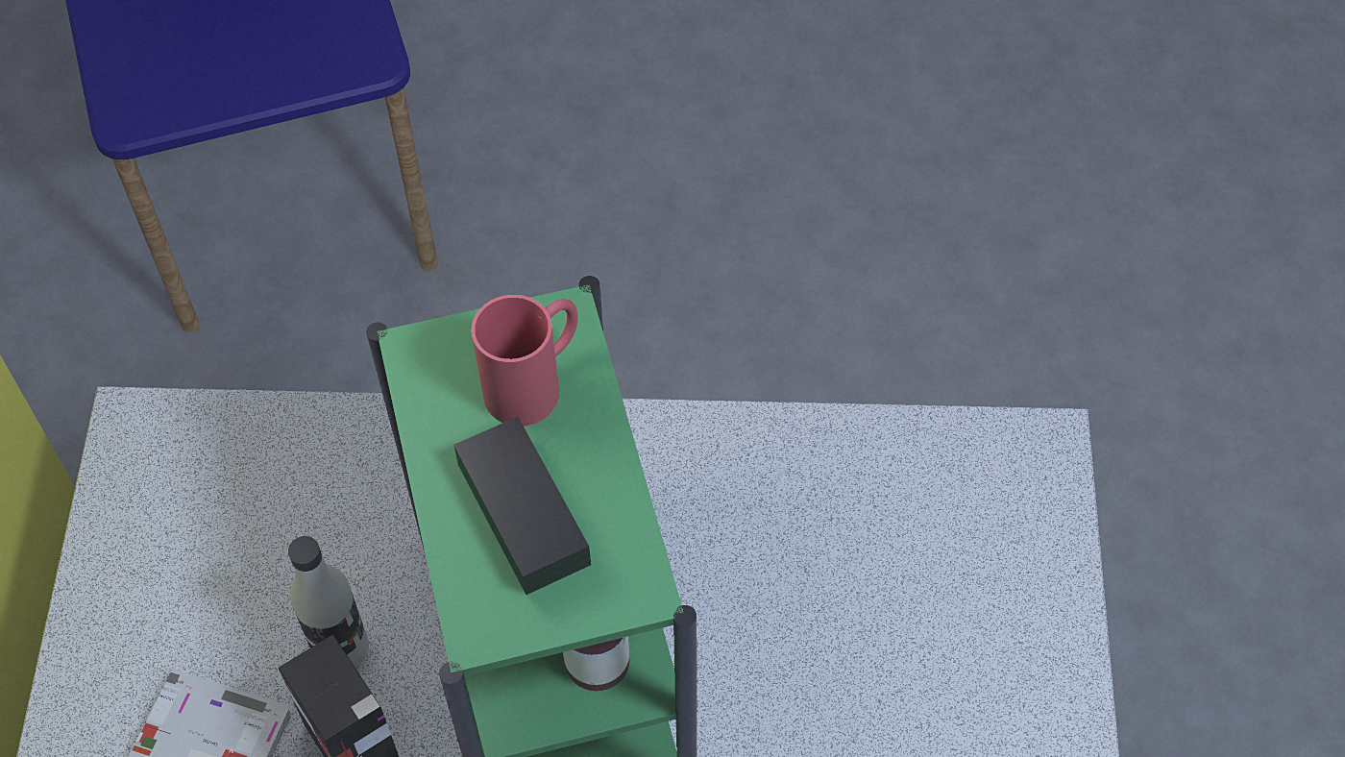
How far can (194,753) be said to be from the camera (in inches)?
79.27

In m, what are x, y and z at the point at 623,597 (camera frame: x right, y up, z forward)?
(-0.041, -0.183, 1.642)

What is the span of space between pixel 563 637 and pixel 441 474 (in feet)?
0.624

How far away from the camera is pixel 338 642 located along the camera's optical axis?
2012 millimetres

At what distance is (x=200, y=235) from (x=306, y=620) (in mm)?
1313

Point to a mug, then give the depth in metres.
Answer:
[517,338], 1.728 metres

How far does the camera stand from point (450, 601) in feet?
5.386

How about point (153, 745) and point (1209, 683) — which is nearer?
point (153, 745)

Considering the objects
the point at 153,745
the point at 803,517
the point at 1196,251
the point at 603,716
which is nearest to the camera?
the point at 603,716

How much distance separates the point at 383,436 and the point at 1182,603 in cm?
121.0

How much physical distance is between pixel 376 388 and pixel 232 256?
35.0 centimetres

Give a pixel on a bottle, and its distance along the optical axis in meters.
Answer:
(325, 600), 1.946 meters

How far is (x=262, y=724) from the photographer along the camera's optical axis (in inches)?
79.89

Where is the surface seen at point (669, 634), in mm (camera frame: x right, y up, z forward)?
(-4, -273, 2095)

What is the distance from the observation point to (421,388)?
1751mm

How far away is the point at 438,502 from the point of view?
1691mm

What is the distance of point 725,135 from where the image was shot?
3.224m

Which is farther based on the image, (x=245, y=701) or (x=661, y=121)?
(x=661, y=121)

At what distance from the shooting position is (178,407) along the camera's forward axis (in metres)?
2.249
